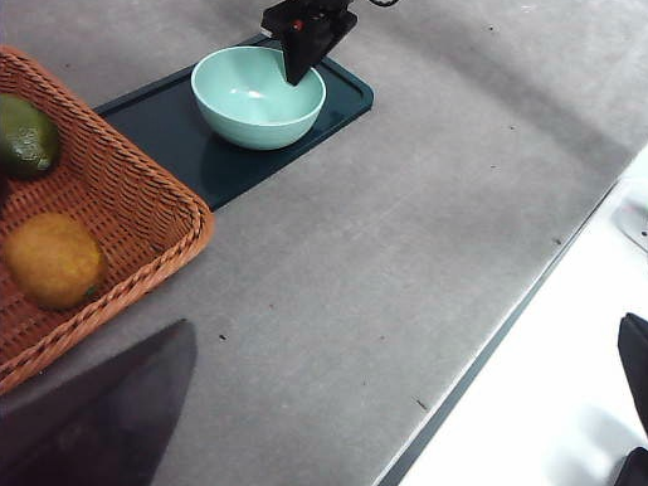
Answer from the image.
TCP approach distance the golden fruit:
245 millimeters
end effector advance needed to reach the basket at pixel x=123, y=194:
326 millimeters
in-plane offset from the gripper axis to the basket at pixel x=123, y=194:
230 millimeters to the left; 90 millimeters down
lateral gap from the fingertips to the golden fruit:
244 millimeters to the left
